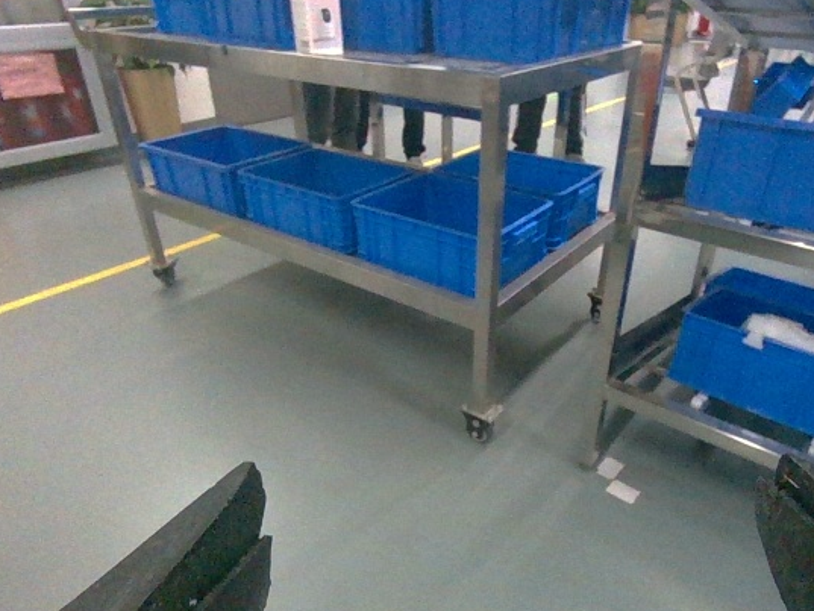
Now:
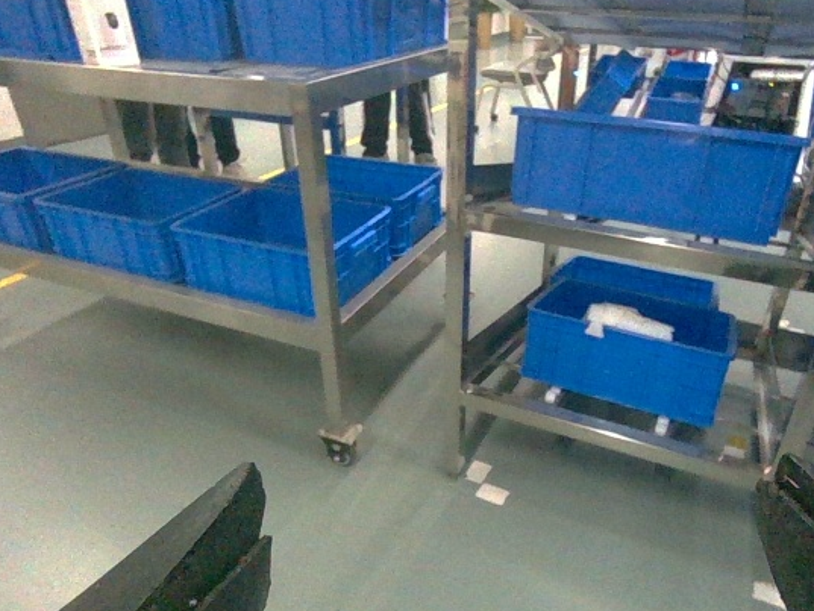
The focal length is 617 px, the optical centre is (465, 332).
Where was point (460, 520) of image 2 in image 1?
[588, 512]
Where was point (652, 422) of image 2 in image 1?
[806, 442]
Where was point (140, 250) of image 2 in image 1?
[321, 222]
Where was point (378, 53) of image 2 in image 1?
[560, 52]
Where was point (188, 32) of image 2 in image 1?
[387, 27]
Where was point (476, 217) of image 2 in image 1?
[647, 215]
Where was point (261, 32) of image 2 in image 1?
[453, 28]
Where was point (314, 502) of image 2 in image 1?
[450, 472]
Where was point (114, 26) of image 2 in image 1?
[327, 20]
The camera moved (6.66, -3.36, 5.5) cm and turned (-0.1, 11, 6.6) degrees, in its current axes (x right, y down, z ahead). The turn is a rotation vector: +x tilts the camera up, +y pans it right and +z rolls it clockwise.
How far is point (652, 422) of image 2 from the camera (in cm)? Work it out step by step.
Same point in image 1: (806, 442)
Lens distortion: small
Without the rotation = (806, 442) rotated by (0.1, -11, -6.6) degrees = (674, 402)
Disparity in x = 674 - 652 = 22 px
Pixels from centre = 674 - 465 = 209 px
Depth = (focal length * move right - pixels from centre * move ahead) / disparity = (617 * 6.66 - 209 * 5.5) / 22 = (4109.22 - 1149.5) / 22 = 2959.72 / 22 = 134.5 cm
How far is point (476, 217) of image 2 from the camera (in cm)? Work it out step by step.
Same point in image 1: (647, 215)
Lens distortion: small
Without the rotation = (647, 215) rotated by (0.1, -11, -6.6) degrees = (510, 205)
Disparity in x = 510 - 476 = 34 px
Pixels from centre = 510 - 465 = 45 px
Depth = (focal length * move right - pixels from centre * move ahead) / disparity = (617 * 6.66 - 45 * 5.5) / 34 = (4109.22 - 247.5) / 34 = 3861.72 / 34 = 113.6 cm
